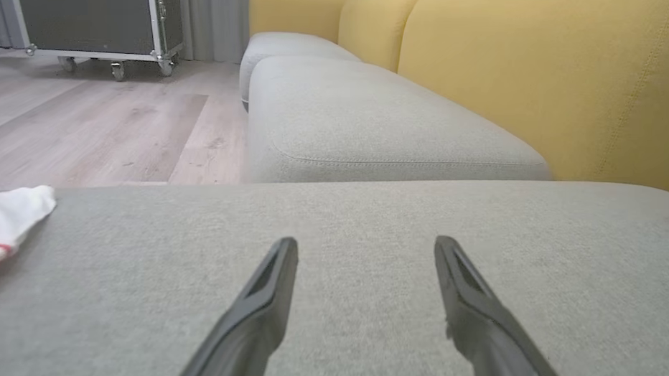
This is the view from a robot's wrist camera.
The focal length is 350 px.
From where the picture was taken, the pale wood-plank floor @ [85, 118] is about 1641 millimeters away.
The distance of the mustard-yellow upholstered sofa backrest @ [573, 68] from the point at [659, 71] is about 151 millimeters.
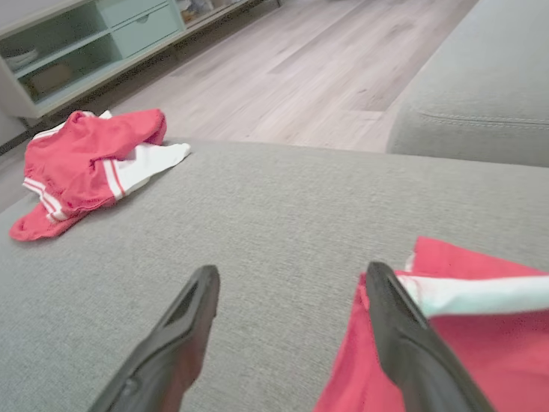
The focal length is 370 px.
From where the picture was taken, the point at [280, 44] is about 2141 millimeters away.
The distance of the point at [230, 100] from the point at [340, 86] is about 499 millimeters.
